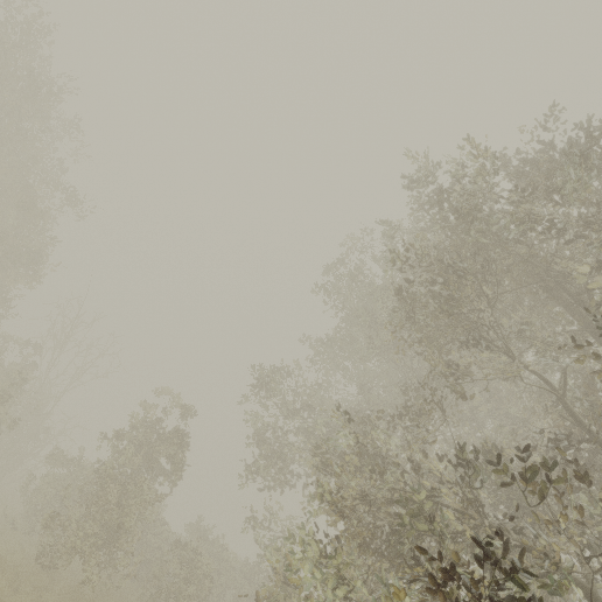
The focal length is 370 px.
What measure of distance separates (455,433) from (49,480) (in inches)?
659

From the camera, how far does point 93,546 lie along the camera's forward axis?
11.3 metres

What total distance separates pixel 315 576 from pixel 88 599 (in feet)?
33.3

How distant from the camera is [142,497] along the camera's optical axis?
11931 millimetres

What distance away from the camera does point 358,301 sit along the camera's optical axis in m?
15.6

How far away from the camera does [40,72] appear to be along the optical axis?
15.8m

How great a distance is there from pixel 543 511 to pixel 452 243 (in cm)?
616

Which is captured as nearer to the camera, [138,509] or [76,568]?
[138,509]

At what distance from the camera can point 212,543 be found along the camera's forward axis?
1910 cm

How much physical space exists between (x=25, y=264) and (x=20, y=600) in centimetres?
1231

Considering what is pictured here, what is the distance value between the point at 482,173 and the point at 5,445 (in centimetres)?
2704

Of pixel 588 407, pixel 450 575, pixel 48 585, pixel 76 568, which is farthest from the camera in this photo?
pixel 76 568

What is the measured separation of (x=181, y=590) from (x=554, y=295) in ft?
47.4

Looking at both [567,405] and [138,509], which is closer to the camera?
[567,405]

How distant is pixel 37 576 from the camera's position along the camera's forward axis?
33.7 feet

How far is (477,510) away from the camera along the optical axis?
17.9ft

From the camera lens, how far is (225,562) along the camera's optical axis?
18.6 m

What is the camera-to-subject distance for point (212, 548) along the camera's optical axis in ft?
64.5

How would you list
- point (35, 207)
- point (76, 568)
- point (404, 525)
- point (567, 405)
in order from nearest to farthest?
point (404, 525), point (567, 405), point (76, 568), point (35, 207)

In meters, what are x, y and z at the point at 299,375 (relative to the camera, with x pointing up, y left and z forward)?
(-2.94, 0.10, 15.35)

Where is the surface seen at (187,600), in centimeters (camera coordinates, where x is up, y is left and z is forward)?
(-1005, 387, 1306)

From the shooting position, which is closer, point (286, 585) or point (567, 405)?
point (567, 405)

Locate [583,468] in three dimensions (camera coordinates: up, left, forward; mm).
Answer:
(-2594, -4424, 6266)
